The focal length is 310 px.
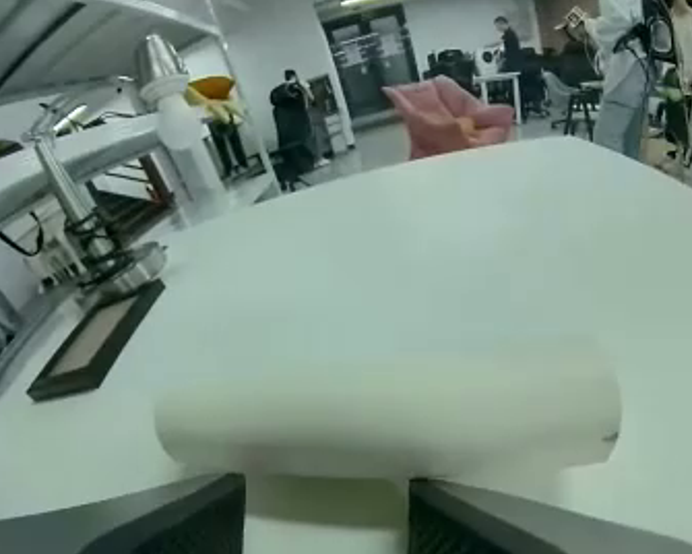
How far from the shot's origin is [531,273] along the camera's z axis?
0.182 metres

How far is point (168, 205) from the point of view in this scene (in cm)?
423.8

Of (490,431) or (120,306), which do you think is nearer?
(490,431)

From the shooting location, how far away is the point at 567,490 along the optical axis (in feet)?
0.259

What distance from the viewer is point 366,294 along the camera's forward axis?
0.688 ft

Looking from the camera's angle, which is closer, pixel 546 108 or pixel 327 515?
pixel 327 515

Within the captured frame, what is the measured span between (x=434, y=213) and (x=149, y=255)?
346 millimetres

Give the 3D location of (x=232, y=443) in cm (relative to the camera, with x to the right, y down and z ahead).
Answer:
(-3.8, 5.5, 9.0)

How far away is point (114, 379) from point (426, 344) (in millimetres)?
232

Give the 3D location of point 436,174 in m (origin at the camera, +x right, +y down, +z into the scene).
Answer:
(0.116, -0.132, 0.391)

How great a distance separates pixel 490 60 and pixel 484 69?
0.492 ft

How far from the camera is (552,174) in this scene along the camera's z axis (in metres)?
0.307

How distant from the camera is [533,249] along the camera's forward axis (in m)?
0.203

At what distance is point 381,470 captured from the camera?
0.268ft

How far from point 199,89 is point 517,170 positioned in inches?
49.89

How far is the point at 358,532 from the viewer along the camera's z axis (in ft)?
0.283

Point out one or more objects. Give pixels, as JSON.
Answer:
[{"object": "roll", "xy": [391, 404]}]

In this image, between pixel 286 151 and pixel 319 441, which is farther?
pixel 286 151
